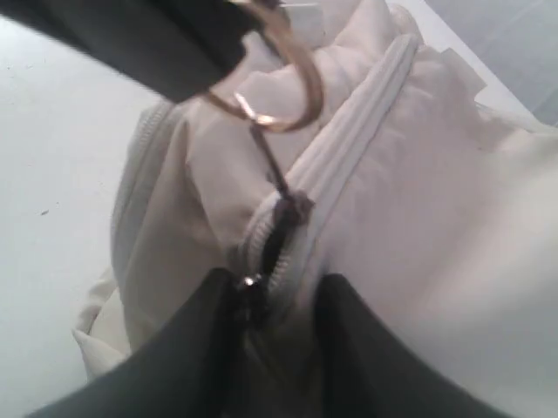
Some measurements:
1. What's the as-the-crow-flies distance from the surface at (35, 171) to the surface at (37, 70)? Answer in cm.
10.0 centimeters
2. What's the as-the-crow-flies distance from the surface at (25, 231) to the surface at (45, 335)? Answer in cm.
7.1 centimeters
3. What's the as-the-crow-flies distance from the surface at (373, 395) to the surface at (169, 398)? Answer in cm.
3.0 centimeters
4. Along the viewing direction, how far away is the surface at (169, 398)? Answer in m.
0.062 meters
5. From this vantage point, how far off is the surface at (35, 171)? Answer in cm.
30.5 centimeters
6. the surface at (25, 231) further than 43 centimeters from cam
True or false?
false
